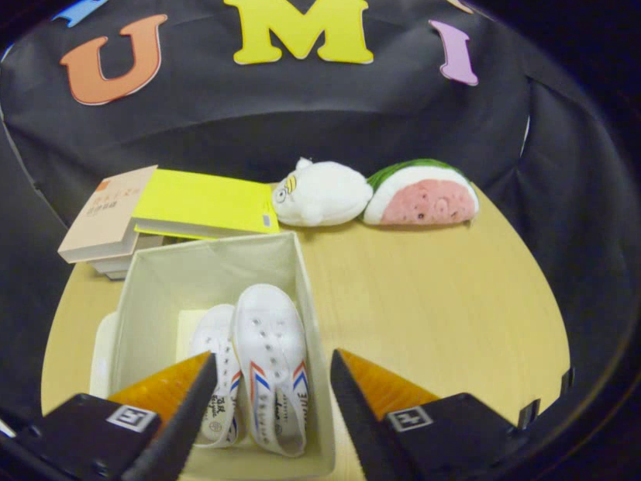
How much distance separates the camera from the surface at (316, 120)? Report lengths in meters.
The depth is 0.485 meters.
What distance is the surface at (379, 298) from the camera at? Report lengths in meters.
Roughly 0.290 meters.
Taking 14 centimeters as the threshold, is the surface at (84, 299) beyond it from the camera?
yes
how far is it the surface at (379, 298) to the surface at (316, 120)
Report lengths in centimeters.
Around 43.0 centimeters, point to point.
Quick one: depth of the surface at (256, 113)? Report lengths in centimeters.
44.3 centimeters from the camera.
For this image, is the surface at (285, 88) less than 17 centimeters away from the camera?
no
